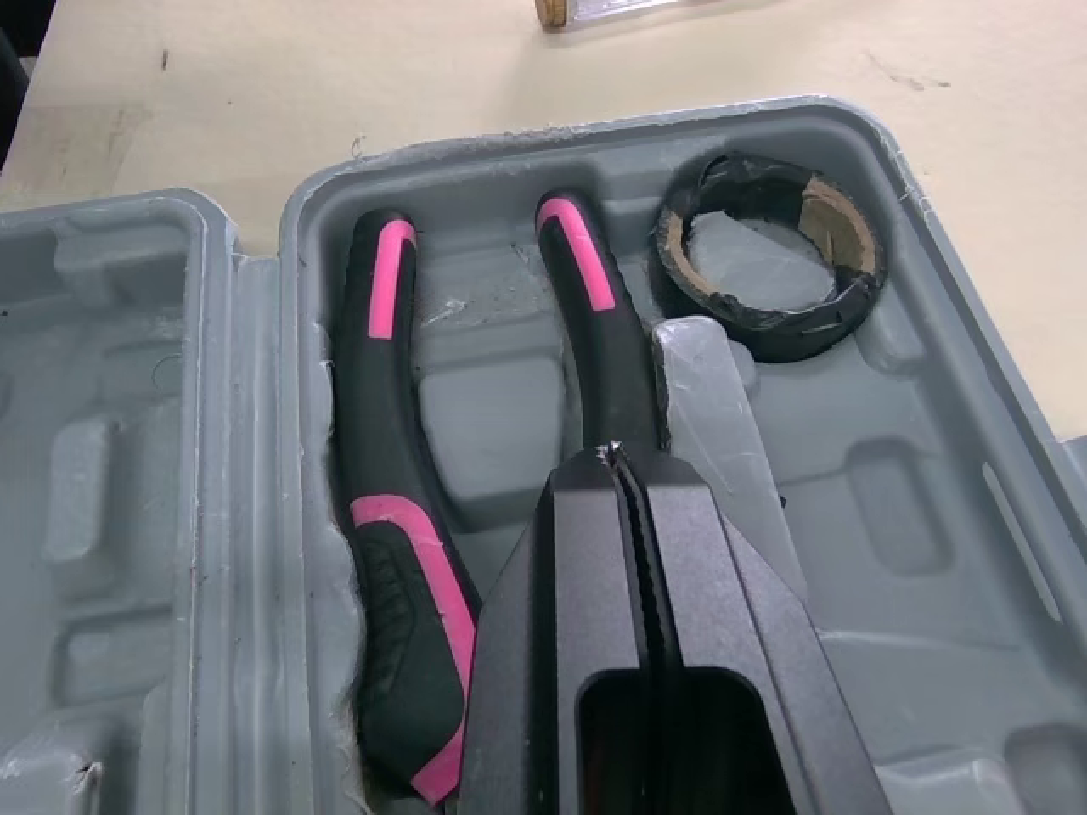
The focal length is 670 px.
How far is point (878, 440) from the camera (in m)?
0.113
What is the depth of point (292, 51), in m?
0.168
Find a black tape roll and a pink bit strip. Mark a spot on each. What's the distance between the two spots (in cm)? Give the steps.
Black tape roll: pixel (741, 185), depth ≈ 13.1 cm
Pink bit strip: pixel (556, 207), depth ≈ 12.8 cm
Difference in the image plane ≈ 3.7 cm
Depth difference = 13.1 − 12.8 = 0.3 cm
Distance = √(difference in the image plane² + depth difference²) = √(3.7² + 0.3²) = 3.7 cm
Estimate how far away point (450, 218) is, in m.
0.134
